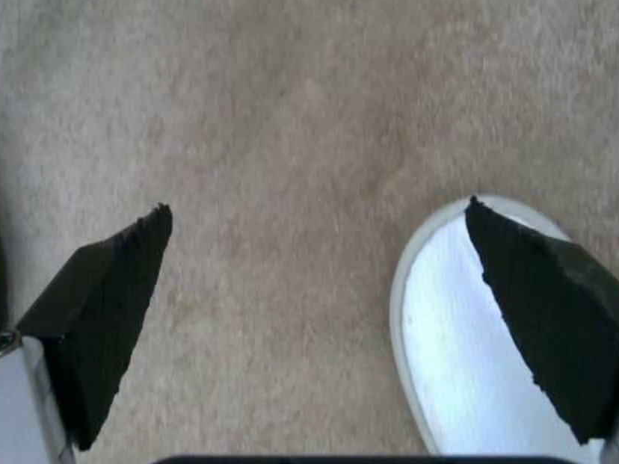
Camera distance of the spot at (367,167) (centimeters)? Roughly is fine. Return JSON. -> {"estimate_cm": 25}
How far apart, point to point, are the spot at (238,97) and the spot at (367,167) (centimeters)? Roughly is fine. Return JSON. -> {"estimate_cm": 11}
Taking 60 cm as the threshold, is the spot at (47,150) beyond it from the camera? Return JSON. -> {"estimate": false}
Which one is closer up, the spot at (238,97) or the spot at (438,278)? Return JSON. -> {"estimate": "spot at (438,278)"}
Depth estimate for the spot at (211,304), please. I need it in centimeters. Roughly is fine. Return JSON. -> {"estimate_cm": 28}
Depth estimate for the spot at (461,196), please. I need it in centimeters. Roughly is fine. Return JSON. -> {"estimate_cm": 23}
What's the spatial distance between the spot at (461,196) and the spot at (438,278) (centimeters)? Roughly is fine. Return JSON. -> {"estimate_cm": 4}
